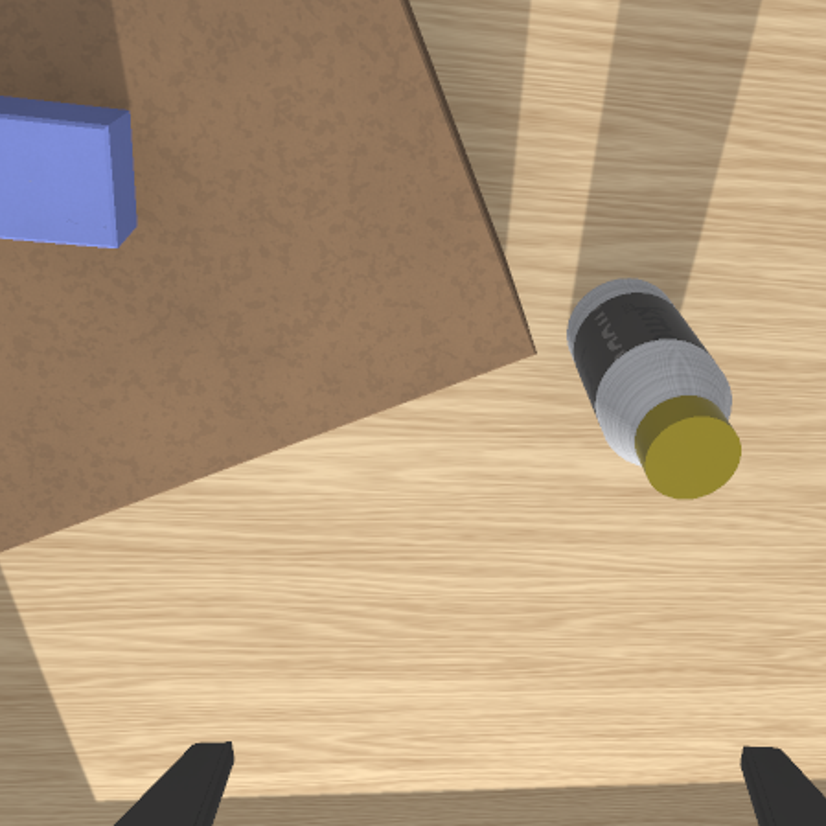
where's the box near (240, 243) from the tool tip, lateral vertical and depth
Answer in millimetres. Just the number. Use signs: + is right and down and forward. -66, -51, 118
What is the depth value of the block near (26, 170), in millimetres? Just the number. 189
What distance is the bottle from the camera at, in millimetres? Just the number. 267
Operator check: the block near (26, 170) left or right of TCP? left
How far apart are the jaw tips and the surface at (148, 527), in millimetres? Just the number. 267
